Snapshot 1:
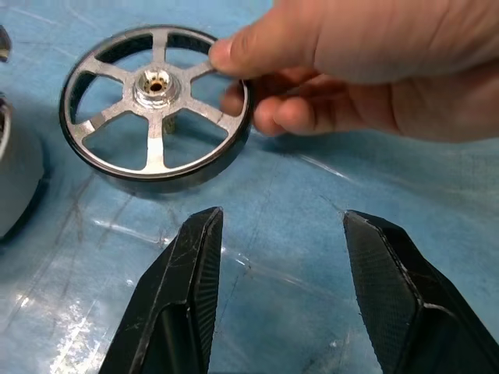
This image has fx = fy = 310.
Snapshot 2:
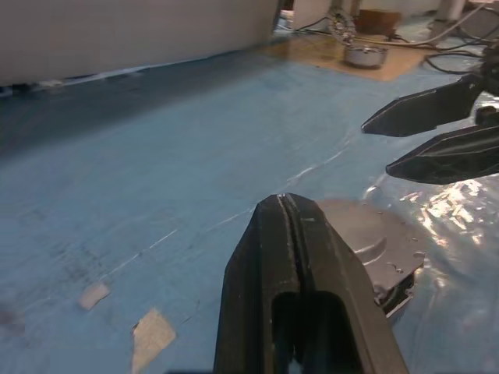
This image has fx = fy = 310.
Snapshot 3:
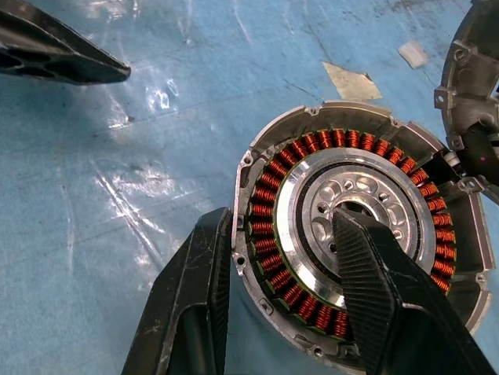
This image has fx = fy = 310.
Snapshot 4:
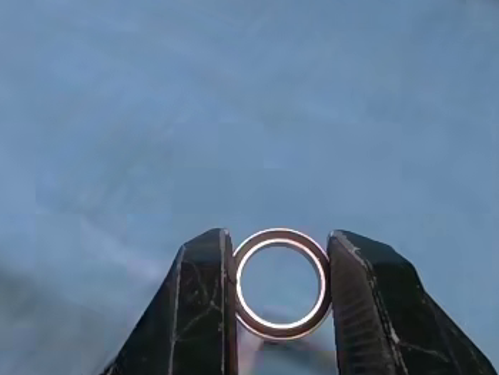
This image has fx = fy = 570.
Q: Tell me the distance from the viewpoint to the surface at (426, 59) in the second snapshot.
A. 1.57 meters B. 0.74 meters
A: B
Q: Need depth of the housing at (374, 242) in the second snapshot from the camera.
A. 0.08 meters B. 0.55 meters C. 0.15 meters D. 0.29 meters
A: C
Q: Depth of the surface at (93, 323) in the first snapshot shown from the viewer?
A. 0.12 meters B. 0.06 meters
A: A
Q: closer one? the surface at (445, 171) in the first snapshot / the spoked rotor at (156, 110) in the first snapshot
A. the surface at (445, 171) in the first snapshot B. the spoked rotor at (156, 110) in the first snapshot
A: B
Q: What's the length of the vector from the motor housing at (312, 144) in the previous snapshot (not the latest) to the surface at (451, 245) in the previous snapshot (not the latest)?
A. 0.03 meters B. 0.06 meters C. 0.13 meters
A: B
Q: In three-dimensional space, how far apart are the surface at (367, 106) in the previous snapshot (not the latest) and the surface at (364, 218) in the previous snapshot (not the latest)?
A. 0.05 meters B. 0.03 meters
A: A
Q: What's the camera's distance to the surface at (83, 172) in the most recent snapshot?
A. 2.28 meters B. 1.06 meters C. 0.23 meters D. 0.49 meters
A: C
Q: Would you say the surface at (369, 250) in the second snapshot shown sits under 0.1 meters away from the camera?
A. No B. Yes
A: A
